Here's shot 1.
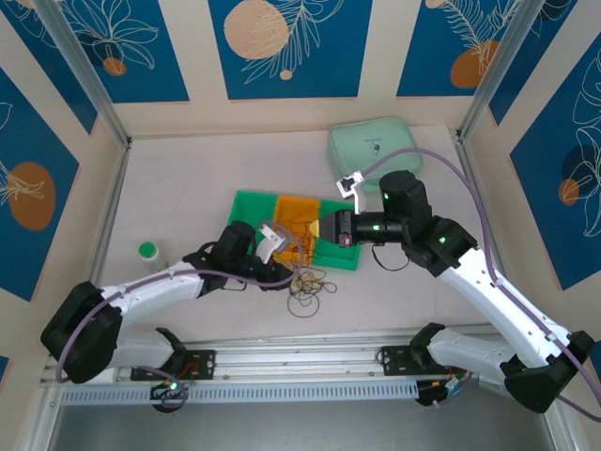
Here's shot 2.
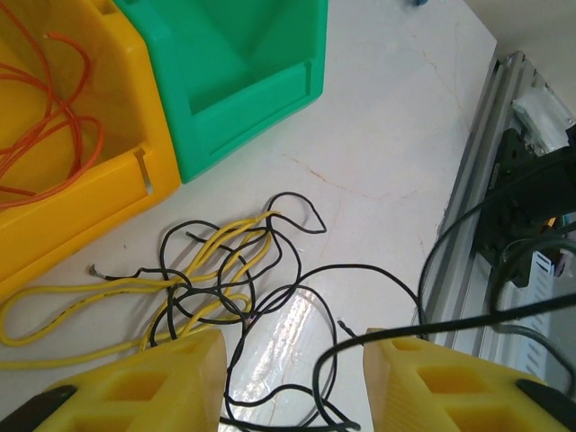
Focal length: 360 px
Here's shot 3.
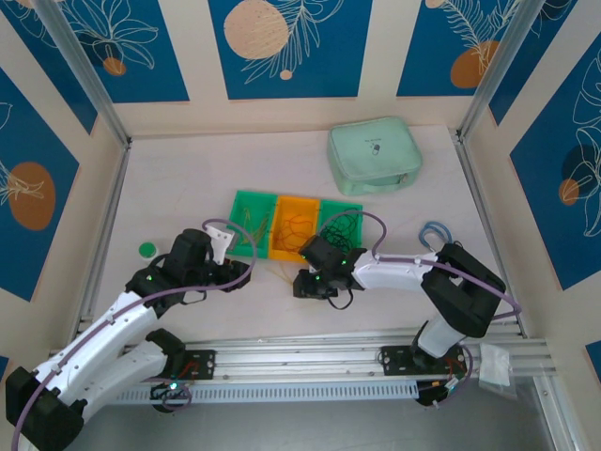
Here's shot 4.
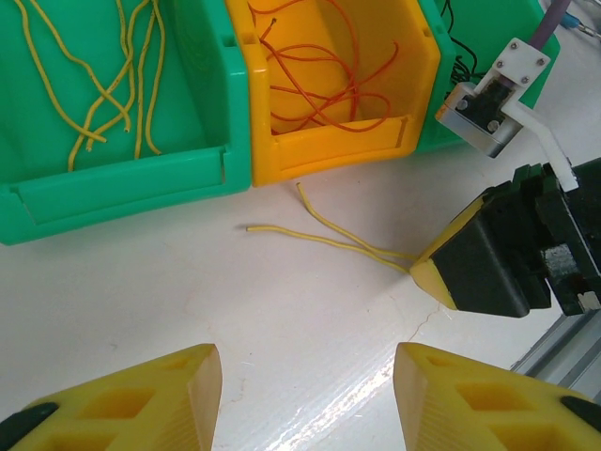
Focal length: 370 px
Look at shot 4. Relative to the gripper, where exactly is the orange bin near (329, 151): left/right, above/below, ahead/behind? 0.6 inches right, 0.6 inches up and 5.9 inches forward
